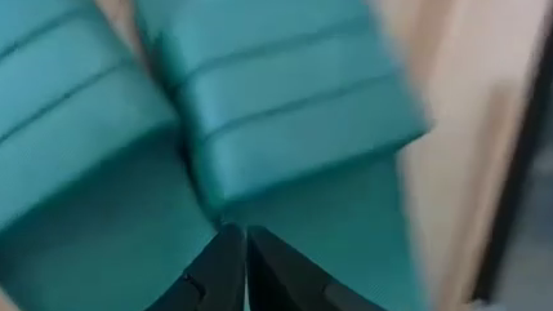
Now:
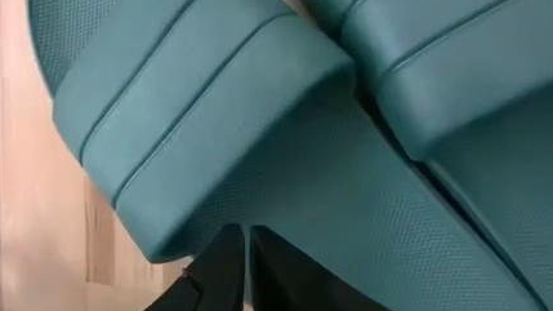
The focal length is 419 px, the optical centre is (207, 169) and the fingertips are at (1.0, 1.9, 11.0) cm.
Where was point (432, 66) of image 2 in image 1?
[242, 140]
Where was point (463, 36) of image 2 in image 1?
[268, 122]
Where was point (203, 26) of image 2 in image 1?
[56, 53]
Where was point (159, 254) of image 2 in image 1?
out of view
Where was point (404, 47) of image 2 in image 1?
[225, 118]
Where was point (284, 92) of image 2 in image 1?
[121, 132]
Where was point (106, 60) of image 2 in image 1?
out of view
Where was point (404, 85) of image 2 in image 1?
[218, 150]
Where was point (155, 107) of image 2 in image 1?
out of view
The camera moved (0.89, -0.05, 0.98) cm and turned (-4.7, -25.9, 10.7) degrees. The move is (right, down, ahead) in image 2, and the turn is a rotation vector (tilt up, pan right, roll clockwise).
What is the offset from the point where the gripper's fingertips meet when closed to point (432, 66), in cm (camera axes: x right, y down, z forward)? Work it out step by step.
Same point in image 1: (242, 140)
Lens distortion: small, but the point shifts too little to triangulate reliably
Depth ≈ 13.8 cm
Right of the camera = (x - centre x) · depth / focal length = (432 - 207) · 13.8 / 419 = 7.4 cm
Down from the camera = (y - centre y) · depth / focal length = (66 - 169) · 13.8 / 419 = -3.4 cm
From the fingertips = (right, down, depth) - fingertips = (7.4, -3.4, 13.8) - (1.0, 1.9, 11.0) = (6.4, -5.3, 2.8) cm
Is that point where the fingertips would close? no
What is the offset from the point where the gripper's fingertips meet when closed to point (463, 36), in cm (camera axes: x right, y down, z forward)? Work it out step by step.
Same point in image 1: (268, 122)
Lens distortion: small, but the point shifts too little to triangulate reliably
Depth ≈ 13.4 cm
Right of the camera = (x - centre x) · depth / focal length = (463 - 207) · 13.4 / 419 = 8.2 cm
Down from the camera = (y - centre y) · depth / focal length = (36 - 169) · 13.4 / 419 = -4.3 cm
From the fingertips = (right, down, depth) - fingertips = (8.2, -4.3, 13.4) - (1.0, 1.9, 11.0) = (7.2, -6.2, 2.4) cm
Is that point where the fingertips would close? no
